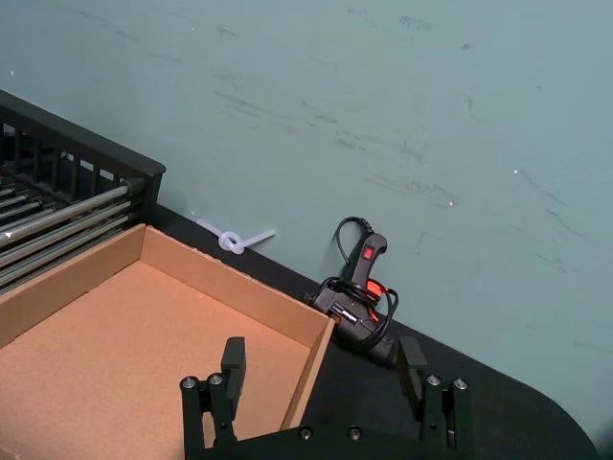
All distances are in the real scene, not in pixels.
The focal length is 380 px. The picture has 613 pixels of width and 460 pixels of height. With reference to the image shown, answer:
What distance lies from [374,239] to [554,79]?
0.204 m

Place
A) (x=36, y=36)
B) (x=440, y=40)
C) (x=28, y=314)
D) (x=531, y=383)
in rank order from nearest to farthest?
(x=28, y=314)
(x=440, y=40)
(x=531, y=383)
(x=36, y=36)

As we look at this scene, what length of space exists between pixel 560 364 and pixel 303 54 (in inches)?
16.27

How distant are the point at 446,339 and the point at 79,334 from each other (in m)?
0.357

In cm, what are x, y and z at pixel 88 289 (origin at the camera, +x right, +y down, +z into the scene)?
(-18.2, 4.5, 31.0)

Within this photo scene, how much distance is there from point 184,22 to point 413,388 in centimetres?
40.7

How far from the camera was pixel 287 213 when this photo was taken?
0.424 meters

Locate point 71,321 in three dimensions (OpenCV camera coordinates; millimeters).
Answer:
(-178, 64, 281)

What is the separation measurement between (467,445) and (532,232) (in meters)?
0.282

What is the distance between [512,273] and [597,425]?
0.202m

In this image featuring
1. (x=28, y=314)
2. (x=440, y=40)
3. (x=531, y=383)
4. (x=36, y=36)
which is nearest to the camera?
(x=28, y=314)

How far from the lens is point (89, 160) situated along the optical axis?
35.2cm

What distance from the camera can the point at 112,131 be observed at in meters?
0.464

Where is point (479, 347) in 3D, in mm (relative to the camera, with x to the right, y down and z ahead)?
(187, 123, 412)

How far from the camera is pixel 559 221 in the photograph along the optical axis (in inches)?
13.59

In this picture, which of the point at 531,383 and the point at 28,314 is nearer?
the point at 28,314

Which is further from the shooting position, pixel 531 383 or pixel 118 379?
pixel 531 383

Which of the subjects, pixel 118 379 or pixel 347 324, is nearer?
pixel 118 379

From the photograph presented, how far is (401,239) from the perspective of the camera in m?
0.394

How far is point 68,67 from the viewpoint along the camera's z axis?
45.2cm

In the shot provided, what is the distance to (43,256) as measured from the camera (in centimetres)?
26.0

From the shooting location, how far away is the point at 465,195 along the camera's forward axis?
361 mm

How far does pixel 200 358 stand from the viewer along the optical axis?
0.964ft
